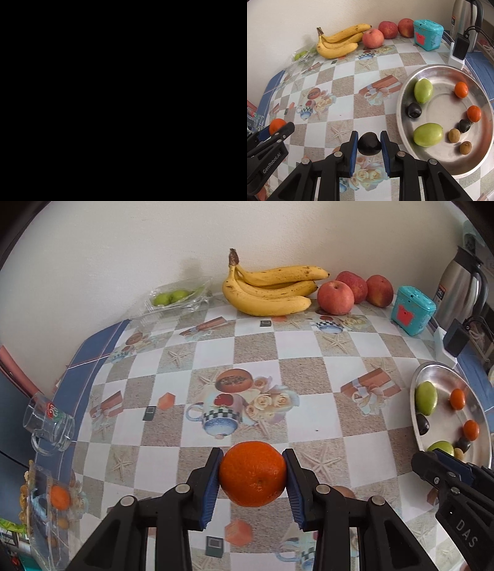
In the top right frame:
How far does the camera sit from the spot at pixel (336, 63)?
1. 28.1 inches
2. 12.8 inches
2
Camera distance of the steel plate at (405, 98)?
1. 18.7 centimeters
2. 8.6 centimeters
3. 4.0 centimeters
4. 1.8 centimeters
1
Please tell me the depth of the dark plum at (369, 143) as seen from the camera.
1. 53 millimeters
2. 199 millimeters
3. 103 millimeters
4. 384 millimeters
3
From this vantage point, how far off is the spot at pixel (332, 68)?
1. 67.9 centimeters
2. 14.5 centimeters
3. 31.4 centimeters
3
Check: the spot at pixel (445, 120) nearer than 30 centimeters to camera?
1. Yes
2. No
1
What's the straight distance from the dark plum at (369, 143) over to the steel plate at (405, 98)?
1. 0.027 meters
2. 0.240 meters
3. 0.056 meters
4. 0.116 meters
4
